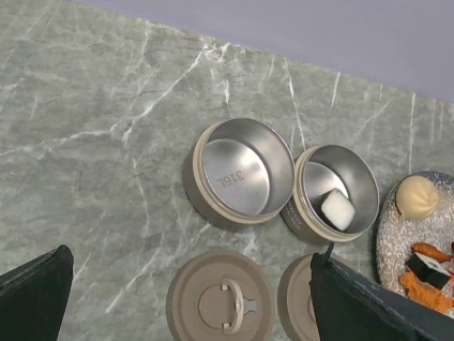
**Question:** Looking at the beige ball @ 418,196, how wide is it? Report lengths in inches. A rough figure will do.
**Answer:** That'd be about 2 inches.

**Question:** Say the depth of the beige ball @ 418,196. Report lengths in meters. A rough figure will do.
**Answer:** 0.54 meters from the camera.

